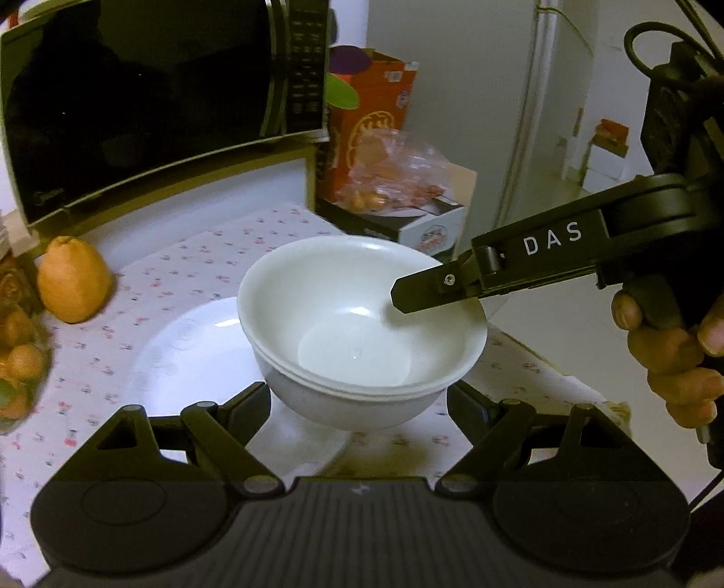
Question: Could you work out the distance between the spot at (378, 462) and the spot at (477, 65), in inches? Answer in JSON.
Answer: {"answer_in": 30.2}

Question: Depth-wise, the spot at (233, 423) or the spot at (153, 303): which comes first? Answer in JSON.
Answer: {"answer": "spot at (233, 423)"}

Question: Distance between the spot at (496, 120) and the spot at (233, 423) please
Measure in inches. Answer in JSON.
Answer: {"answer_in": 30.0}

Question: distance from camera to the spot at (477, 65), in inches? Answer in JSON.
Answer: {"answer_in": 22.2}

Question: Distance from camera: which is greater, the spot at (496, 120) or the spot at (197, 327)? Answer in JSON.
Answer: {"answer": "spot at (496, 120)"}

